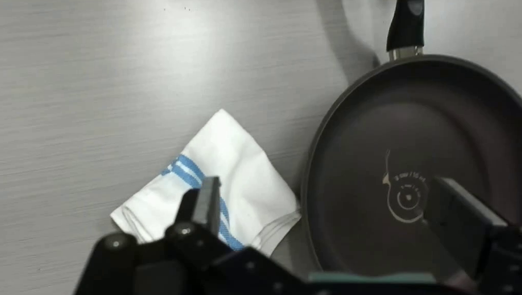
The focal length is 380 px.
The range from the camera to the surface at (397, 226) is 44.7 centimetres.
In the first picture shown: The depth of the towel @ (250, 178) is 42.3 centimetres.
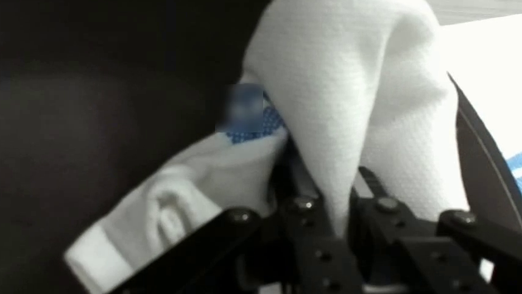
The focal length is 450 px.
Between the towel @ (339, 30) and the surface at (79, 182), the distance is 9.9 centimetres.
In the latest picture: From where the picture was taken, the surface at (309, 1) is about 12.9 centimetres away.
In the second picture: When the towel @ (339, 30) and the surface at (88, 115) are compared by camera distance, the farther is the surface at (88, 115).
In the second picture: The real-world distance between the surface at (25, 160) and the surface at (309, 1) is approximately 10.4 centimetres.
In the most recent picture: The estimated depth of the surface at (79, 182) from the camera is 15.1 centimetres.
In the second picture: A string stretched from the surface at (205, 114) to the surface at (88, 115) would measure 4.3 centimetres.
